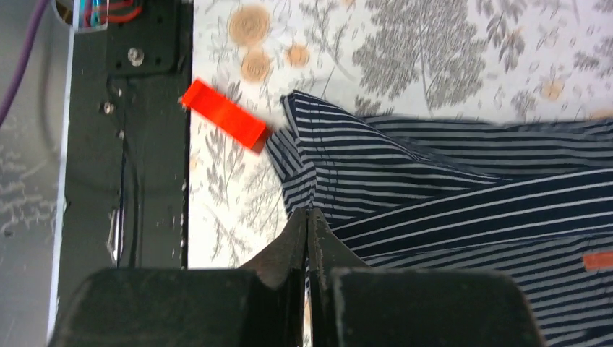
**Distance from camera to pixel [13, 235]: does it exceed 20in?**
No.

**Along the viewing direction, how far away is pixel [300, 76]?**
Close to 27.2cm.

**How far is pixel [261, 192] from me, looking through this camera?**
Roughly 26.6cm.

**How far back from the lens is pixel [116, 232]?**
I'd estimate 27.8cm.

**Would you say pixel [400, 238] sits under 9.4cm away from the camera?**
No.

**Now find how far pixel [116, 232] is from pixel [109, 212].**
Approximately 1.9cm.

